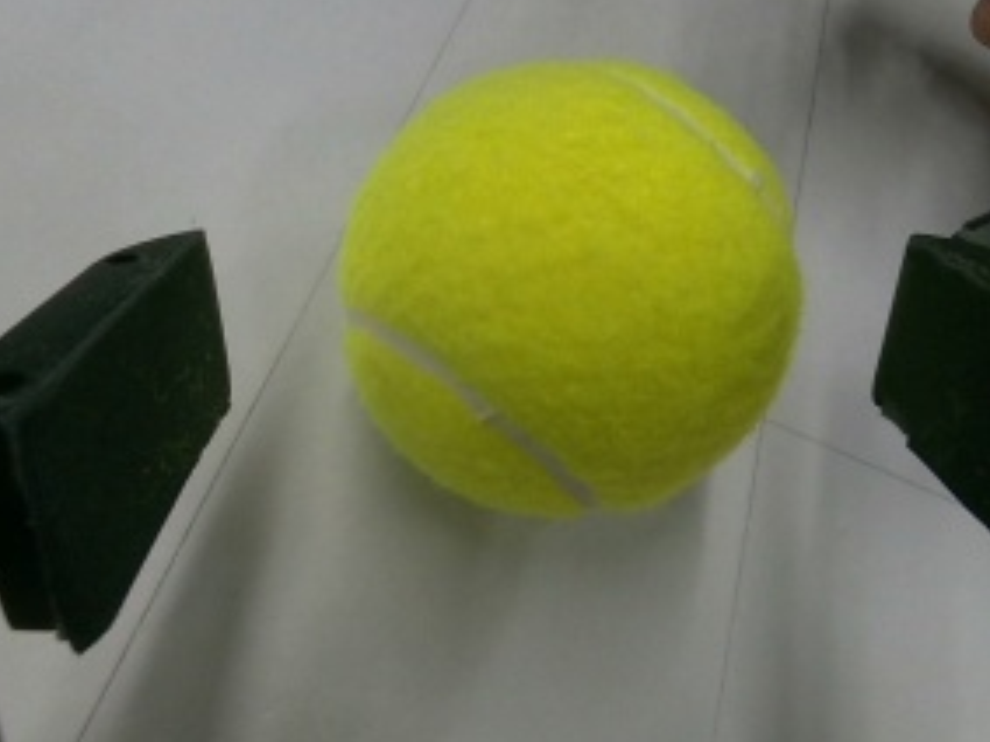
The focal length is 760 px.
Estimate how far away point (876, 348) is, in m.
0.171
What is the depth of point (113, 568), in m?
0.071
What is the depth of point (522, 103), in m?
0.089
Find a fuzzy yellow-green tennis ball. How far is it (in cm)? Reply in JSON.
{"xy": [571, 285], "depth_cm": 8.0}
